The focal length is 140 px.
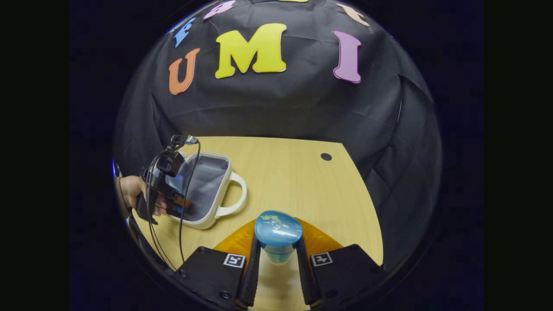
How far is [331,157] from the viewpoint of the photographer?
0.583m

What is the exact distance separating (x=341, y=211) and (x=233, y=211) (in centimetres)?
31.9

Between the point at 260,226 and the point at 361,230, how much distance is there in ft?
1.247

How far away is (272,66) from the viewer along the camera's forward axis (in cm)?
45.7

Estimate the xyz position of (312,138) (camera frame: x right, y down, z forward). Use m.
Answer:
(0.182, -0.114, 0.687)

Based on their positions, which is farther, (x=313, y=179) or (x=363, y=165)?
(x=363, y=165)

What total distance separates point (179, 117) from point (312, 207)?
2.936 feet

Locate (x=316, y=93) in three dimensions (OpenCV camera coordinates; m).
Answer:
(0.175, -0.324, 0.526)

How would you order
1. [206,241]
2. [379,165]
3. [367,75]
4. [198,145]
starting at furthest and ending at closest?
1. [379,165]
2. [198,145]
3. [367,75]
4. [206,241]

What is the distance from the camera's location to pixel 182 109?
2.015ft

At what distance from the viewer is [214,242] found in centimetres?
26.8

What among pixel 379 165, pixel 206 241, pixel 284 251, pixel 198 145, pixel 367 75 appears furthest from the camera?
pixel 379 165

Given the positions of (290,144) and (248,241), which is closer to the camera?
(248,241)

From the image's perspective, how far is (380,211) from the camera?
2.324 ft

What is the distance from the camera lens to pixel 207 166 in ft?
1.621

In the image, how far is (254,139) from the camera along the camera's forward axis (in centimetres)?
67.0

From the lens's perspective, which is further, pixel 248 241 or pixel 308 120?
pixel 308 120

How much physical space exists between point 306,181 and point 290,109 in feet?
1.217

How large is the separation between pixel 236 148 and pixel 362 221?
60.4 centimetres

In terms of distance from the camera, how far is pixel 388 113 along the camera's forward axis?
1.729 ft

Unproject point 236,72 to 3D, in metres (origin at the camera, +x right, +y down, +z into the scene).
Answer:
(-0.184, -0.440, 0.484)

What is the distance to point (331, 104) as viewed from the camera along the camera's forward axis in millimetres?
554

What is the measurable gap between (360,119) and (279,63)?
19.56 inches
